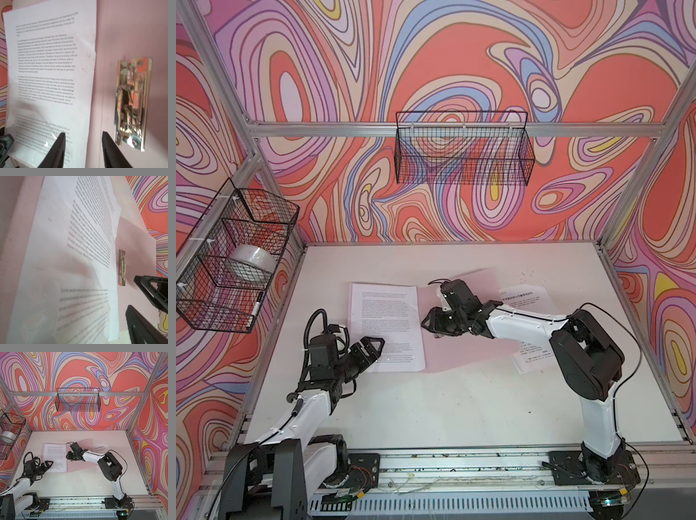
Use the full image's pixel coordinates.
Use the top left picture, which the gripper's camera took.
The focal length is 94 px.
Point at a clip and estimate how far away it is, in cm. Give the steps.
Position in the image: (132, 102)
Edges: (128, 144), (135, 58)
Span in pixels = √((135 - 128)² + (144 - 58)²) = 86 px
Real span ≈ 10.4 cm
Depth = focal length × real span / span in pixels = 94 × 10.4 / 86 = 11.4 cm
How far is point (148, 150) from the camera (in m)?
0.110
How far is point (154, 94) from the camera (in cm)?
10.5
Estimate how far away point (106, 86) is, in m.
0.139
